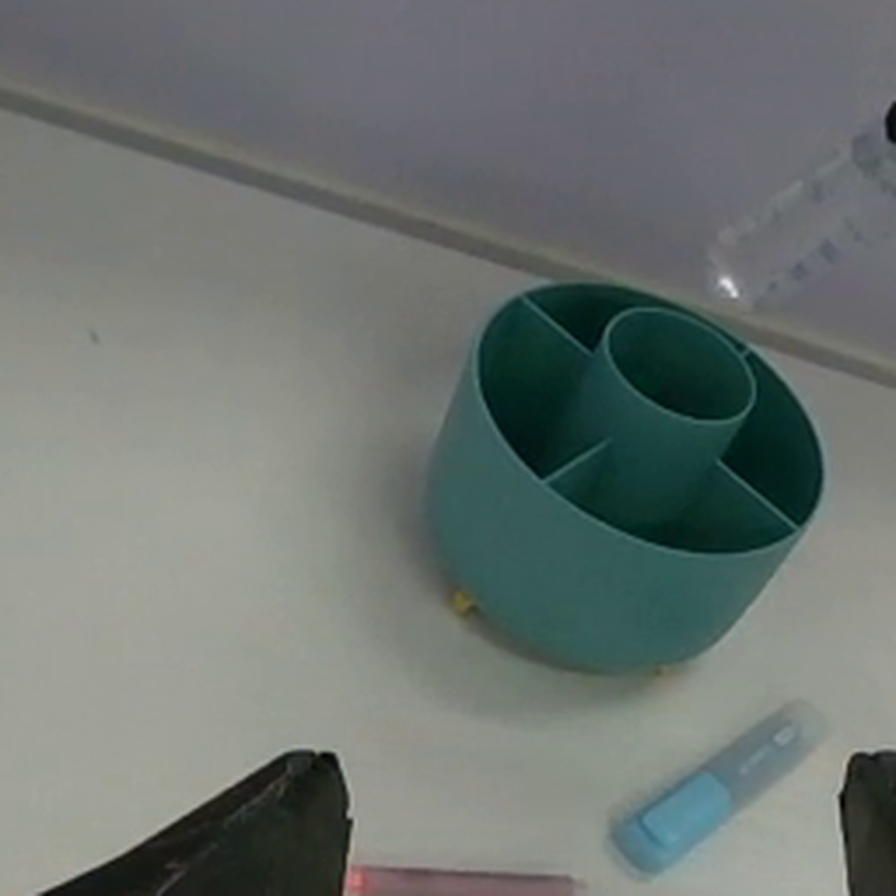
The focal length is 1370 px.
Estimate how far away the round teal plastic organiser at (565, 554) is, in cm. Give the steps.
Physical span ≈ 14.8 cm
Edge pixels: (530, 656), (700, 315)
Apparent span = sqrt((700 - 530)^2 + (656 - 315)^2) = 381 px
Depth = focal length * physical span / apparent span = 1370 * 14.8 / 381 = 53.2 cm
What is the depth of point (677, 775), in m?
0.551
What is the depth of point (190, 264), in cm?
62.1
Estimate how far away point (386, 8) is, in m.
0.651
